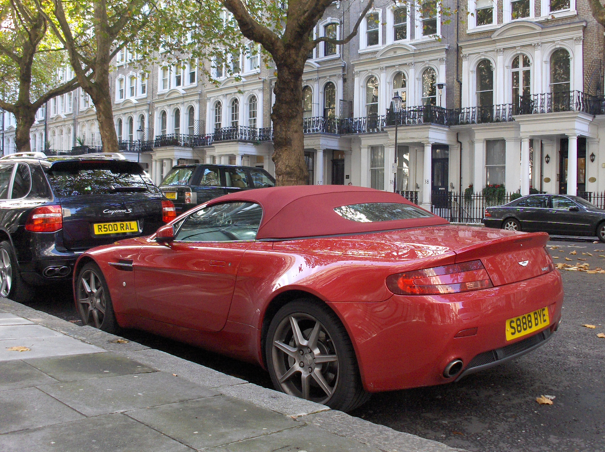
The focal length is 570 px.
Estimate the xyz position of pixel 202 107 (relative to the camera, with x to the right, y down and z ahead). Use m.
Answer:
(-6.95, -8.29, 39.94)

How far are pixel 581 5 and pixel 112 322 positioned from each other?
78.1 ft

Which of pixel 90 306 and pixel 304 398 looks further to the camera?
pixel 90 306

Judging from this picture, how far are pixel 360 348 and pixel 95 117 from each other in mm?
52730

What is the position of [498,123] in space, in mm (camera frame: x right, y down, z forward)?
(8474, -4404, 24688)

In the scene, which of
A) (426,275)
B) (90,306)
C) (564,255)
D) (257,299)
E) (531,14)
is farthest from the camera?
(531,14)

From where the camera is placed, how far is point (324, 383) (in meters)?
3.37

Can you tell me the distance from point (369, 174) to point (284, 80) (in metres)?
17.6

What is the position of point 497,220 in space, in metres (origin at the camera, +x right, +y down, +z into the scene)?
(6.56, -0.19, 19.30)

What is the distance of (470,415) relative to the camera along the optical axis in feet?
11.3

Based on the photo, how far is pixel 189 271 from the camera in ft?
14.2

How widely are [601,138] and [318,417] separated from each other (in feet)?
77.8

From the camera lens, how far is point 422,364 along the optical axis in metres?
3.06

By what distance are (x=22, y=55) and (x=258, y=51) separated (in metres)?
12.7

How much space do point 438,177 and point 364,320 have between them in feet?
83.6

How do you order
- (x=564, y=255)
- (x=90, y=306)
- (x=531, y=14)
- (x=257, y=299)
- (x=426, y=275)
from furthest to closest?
(x=531, y=14), (x=564, y=255), (x=90, y=306), (x=257, y=299), (x=426, y=275)

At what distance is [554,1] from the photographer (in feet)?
77.2

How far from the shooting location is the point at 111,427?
2.65 metres

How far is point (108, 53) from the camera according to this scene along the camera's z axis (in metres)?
19.5

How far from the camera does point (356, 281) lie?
3.23m

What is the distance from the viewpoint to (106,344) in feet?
14.5

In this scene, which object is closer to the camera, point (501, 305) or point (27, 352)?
point (501, 305)
